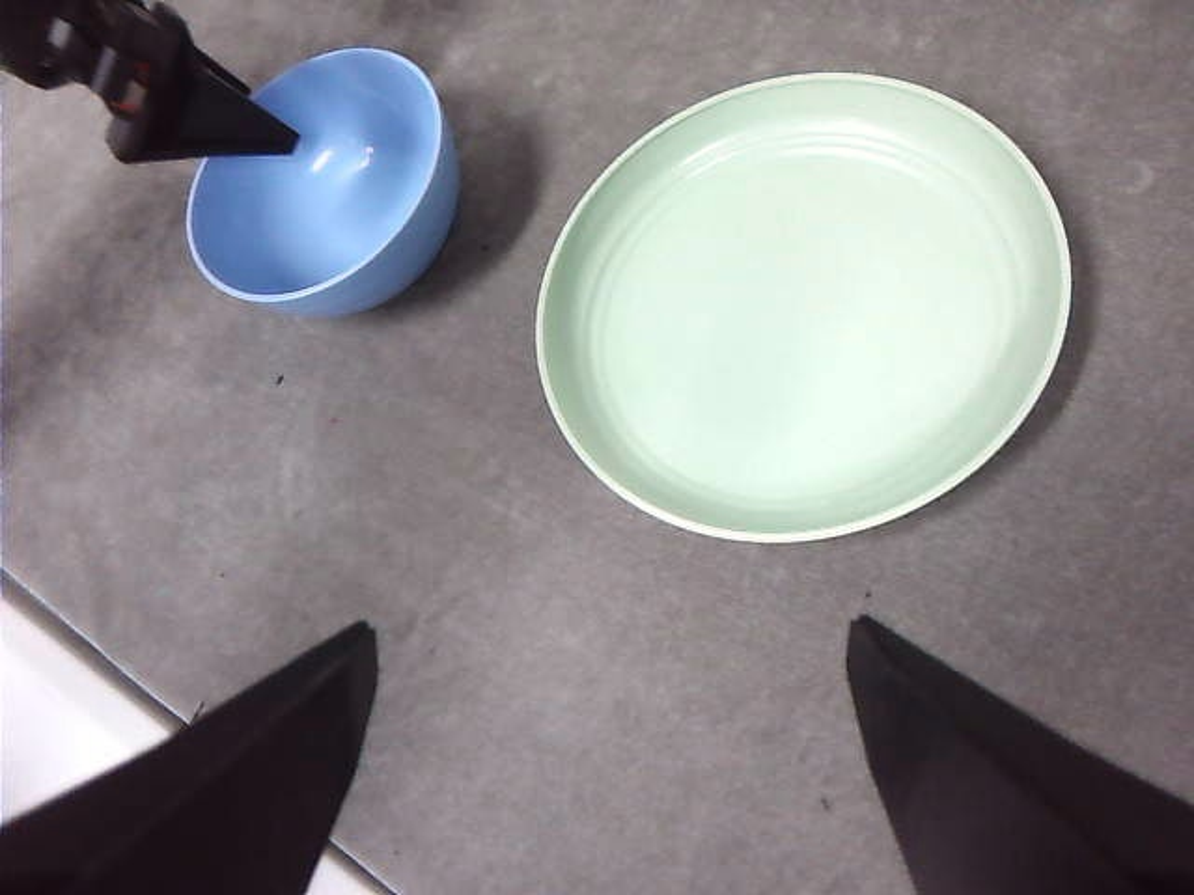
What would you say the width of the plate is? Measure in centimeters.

19.8cm

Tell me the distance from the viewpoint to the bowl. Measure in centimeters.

43.5cm

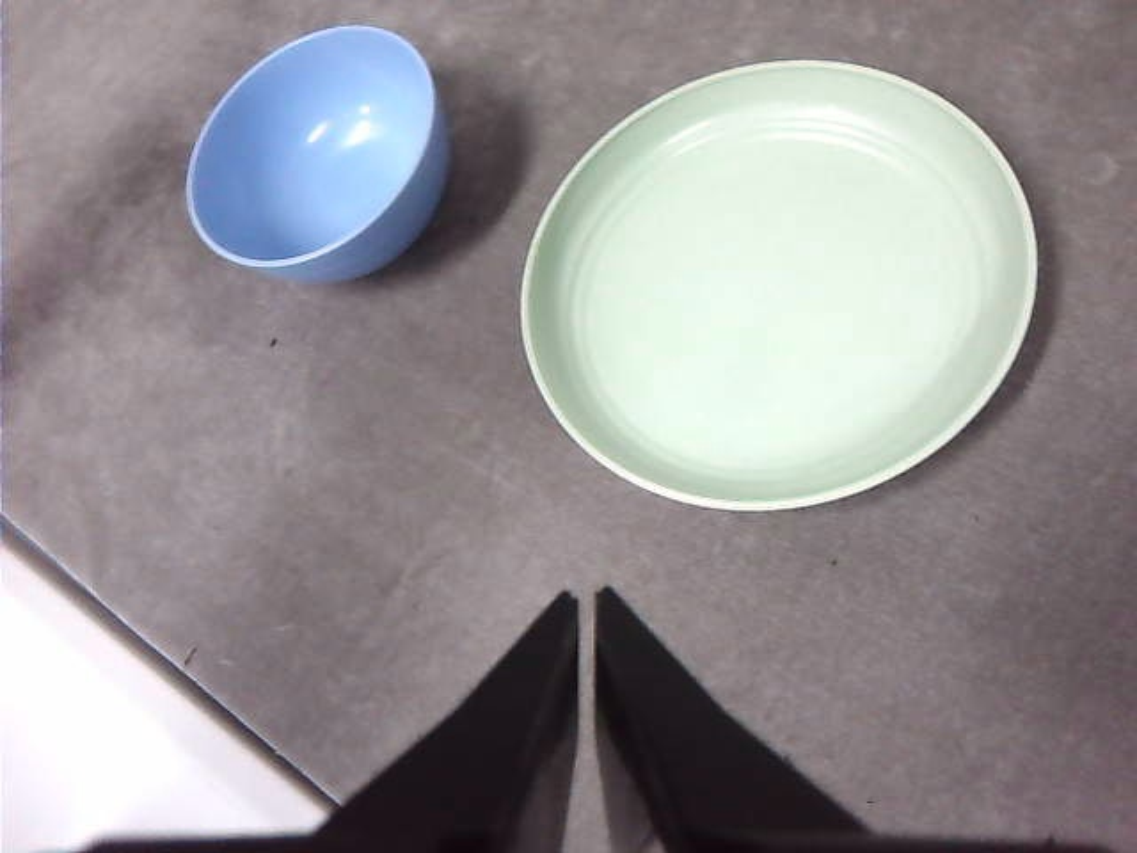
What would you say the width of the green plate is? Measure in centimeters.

19.8cm

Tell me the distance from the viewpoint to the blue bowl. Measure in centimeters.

43.3cm

